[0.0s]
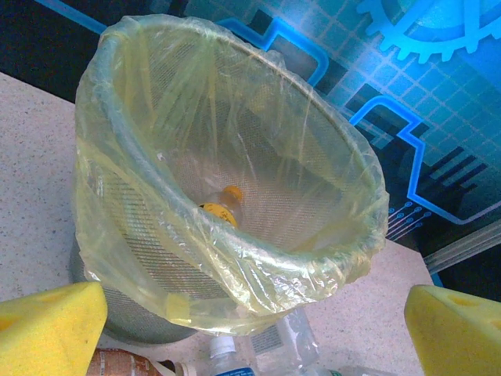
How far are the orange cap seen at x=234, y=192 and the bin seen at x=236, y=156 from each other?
About 2.1 inches.

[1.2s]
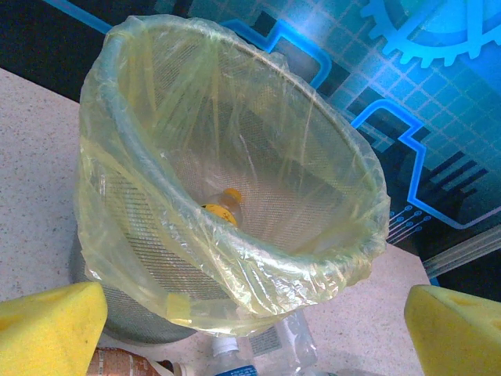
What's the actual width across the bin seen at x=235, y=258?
About 10.3 inches.

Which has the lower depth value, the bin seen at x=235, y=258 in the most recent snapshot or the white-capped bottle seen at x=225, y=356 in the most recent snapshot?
The bin.

